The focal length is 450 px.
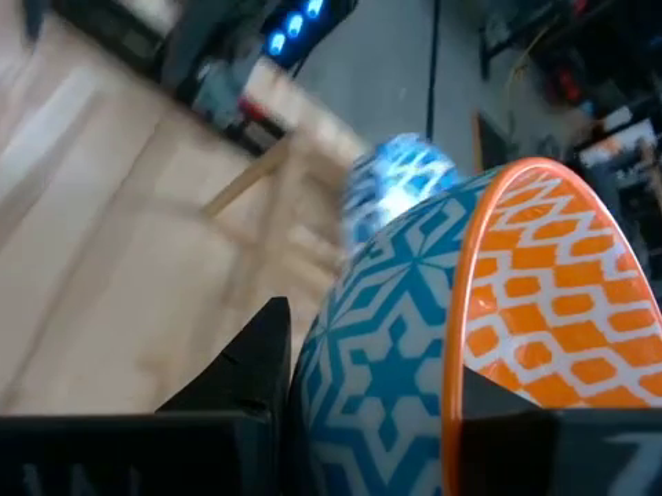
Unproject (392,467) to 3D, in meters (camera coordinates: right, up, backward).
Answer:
(0.008, -0.029, -0.060)

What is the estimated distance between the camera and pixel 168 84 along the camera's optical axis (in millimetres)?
498

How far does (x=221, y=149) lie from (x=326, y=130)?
0.202 meters

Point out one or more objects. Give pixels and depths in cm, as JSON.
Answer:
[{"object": "small bowl", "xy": [535, 303], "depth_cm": 14.4}]

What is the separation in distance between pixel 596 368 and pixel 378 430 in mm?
106

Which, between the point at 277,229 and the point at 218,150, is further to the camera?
the point at 218,150

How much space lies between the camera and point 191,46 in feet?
1.546

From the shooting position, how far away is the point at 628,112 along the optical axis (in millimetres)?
4333

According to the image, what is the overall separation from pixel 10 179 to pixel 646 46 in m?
5.259

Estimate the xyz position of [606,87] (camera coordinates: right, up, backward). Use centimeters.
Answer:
(262.1, 154.4, -457.3)

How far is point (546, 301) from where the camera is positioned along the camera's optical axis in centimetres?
14.4

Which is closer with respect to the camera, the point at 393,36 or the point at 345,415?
the point at 345,415

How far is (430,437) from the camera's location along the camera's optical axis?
0.194 ft

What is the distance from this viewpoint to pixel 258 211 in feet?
1.767

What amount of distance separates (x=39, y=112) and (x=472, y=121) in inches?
137.49

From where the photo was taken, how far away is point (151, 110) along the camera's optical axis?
484 mm

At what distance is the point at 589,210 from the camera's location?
5.08 inches

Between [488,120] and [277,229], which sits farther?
[488,120]
